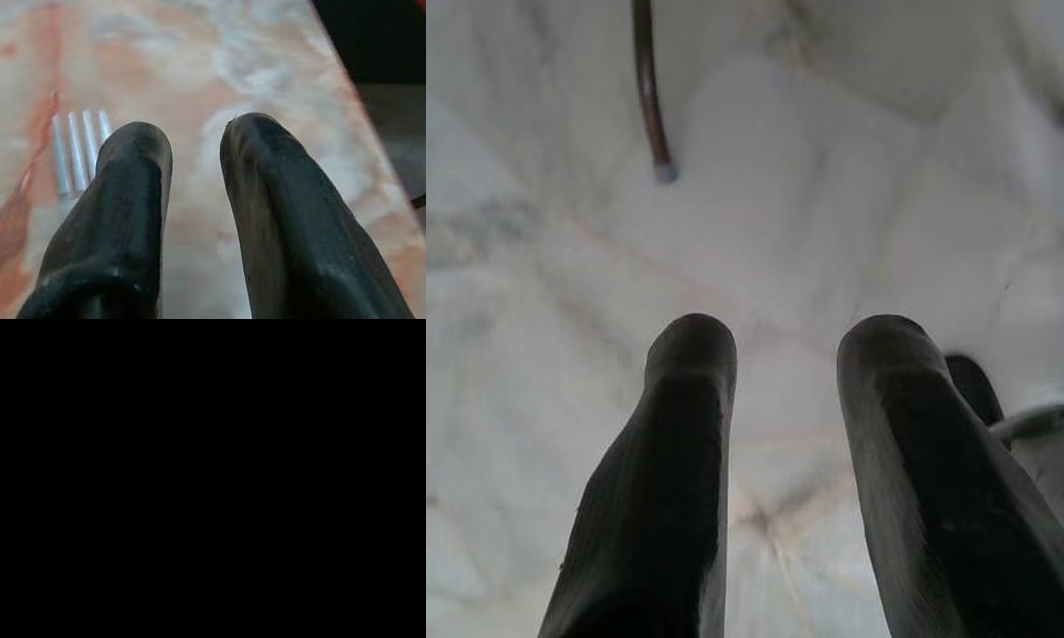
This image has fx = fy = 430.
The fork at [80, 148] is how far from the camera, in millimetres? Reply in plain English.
The fork at [80, 148] has a depth from the camera of 172 mm.
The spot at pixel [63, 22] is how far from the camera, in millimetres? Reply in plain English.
The spot at pixel [63, 22] has a depth from the camera of 257 mm.
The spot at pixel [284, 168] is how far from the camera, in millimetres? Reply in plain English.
The spot at pixel [284, 168] has a depth from the camera of 74 mm.
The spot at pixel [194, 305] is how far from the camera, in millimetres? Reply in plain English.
The spot at pixel [194, 305] has a depth from the camera of 125 mm.
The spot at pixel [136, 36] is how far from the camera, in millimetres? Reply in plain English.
The spot at pixel [136, 36] has a depth from the camera of 246 mm.
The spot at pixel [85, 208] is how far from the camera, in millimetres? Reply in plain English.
The spot at pixel [85, 208] has a depth from the camera of 71 mm.
